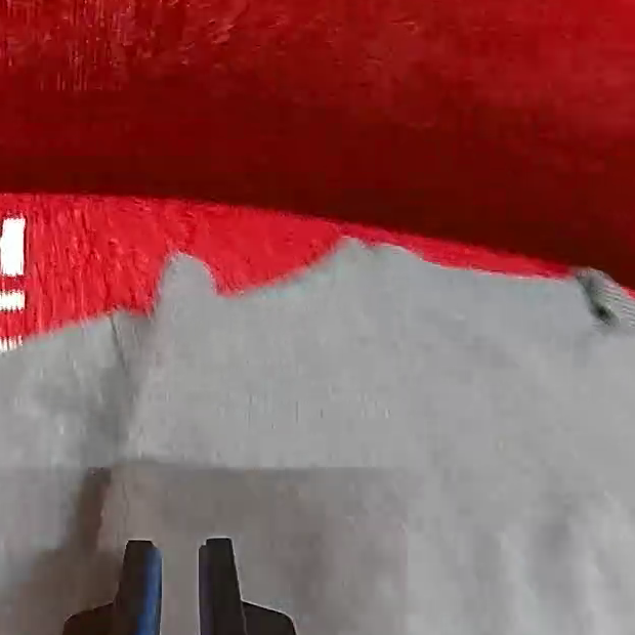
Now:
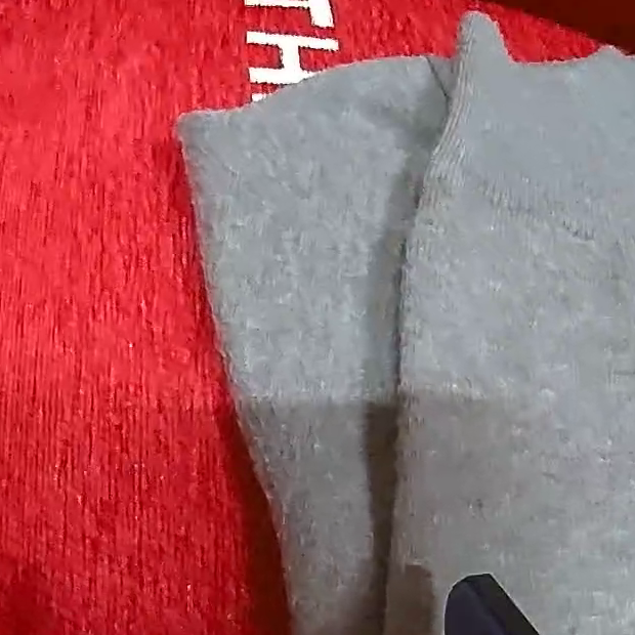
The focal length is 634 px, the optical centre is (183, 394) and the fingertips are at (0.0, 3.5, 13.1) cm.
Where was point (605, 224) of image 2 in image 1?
[309, 500]
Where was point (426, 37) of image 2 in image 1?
[128, 269]
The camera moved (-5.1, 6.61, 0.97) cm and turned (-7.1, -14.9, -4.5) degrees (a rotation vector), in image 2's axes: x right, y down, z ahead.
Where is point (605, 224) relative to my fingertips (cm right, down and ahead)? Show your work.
Match in image 1: (309, 500)
Lens distortion: too large to triangulate
Depth by eye ~ 17.0 cm
Right of the camera ~ 14.0 cm
Down from the camera ~ -5.6 cm
Offset = (right, down, depth) - fingertips = (14.0, -5.6, 17.0) - (0.0, 3.5, 13.1) = (14.0, -9.1, 3.9) cm
If I closed now, would that point be between the fingertips? no
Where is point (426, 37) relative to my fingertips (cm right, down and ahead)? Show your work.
Match in image 1: (128, 269)
Lens distortion: too large to triangulate
Depth by eye ~ 20.2 cm
Right of the camera ~ 9.3 cm
Down from the camera ~ -13.7 cm
Offset = (right, down, depth) - fingertips = (9.3, -13.7, 20.2) - (0.0, 3.5, 13.1) = (9.3, -17.2, 7.1) cm
If I closed now, would that point be between the fingertips? no
